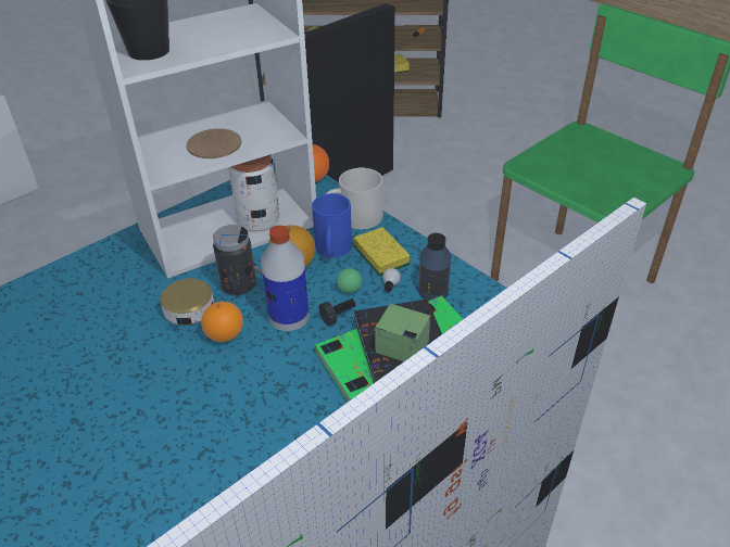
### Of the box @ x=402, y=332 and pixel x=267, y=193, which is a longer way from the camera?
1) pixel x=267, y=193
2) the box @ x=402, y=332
1) pixel x=267, y=193

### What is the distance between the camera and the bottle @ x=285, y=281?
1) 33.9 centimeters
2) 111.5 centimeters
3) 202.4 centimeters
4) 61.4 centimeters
2) 111.5 centimeters

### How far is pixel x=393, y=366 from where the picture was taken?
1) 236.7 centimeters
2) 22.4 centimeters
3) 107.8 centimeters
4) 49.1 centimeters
3) 107.8 centimeters

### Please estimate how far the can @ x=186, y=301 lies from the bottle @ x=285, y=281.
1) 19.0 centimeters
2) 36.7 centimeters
1) 19.0 centimeters

